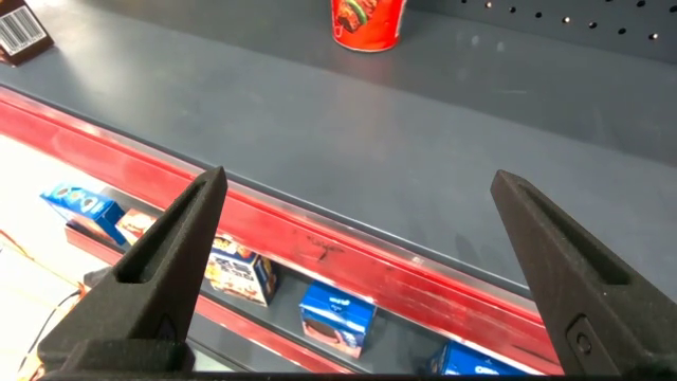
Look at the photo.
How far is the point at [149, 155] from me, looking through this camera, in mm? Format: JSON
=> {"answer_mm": 258}
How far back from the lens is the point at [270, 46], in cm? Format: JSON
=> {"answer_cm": 33.6}
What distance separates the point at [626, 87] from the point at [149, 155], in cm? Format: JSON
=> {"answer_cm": 40.4}
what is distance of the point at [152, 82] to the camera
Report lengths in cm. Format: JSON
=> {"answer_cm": 30.2}
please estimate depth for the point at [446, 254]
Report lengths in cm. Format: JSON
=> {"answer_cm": 20.6}
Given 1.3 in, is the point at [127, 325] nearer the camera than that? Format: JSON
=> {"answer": false}
